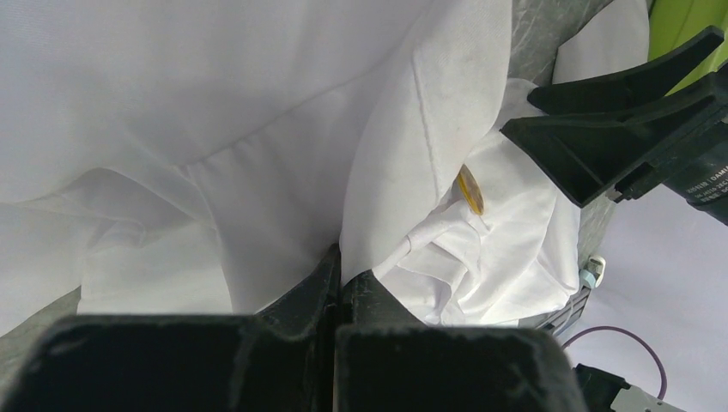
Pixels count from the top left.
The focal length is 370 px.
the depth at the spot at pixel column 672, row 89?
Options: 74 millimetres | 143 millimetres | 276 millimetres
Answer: 276 millimetres
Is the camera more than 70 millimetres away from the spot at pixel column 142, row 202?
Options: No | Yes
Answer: Yes
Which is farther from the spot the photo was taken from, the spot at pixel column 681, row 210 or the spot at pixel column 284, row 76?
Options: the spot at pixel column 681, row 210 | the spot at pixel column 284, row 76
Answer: the spot at pixel column 681, row 210
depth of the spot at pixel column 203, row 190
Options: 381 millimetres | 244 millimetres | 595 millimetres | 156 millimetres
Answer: 156 millimetres
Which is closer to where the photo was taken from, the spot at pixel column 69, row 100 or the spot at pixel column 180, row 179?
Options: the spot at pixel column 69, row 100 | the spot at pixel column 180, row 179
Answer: the spot at pixel column 69, row 100
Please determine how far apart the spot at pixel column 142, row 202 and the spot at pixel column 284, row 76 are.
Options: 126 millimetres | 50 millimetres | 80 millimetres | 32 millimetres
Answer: 80 millimetres
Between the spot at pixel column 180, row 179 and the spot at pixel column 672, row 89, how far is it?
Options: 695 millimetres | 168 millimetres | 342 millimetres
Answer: 342 millimetres
